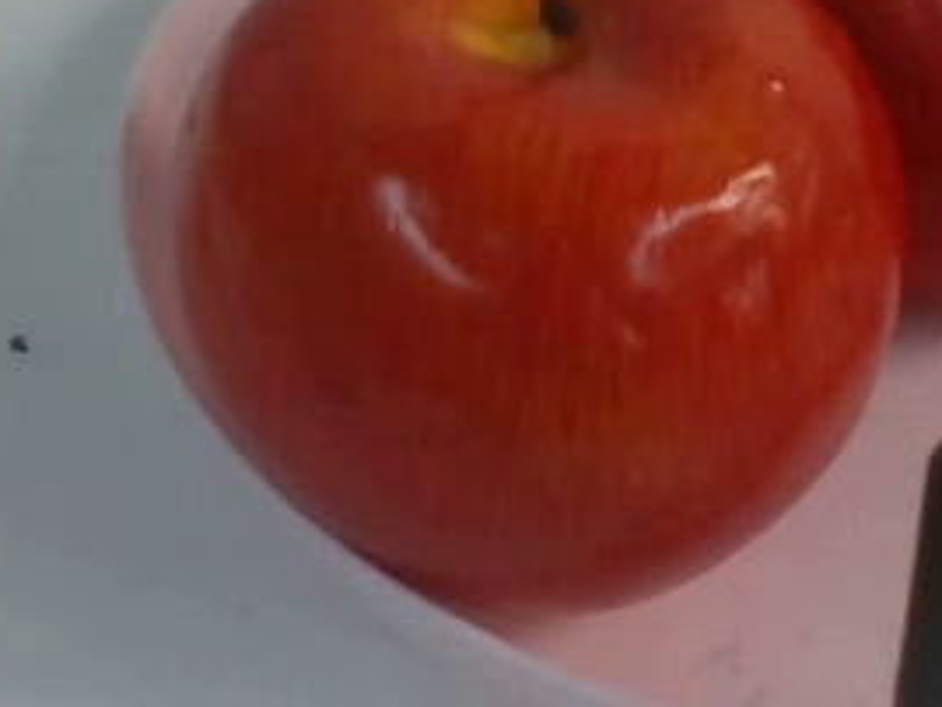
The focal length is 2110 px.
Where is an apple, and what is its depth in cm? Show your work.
Pixel: (541, 208)
Opposite edges: (176, 243), (901, 243)
Apparent span = 901 − 176 = 725 px
True span ≈ 7.6 cm
Distance = focal length × true span ÷ apparent span = 2110 × 7.6 ÷ 725 = 22.1 cm
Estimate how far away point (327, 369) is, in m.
0.213
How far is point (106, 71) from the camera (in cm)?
32.8
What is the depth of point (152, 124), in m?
0.293
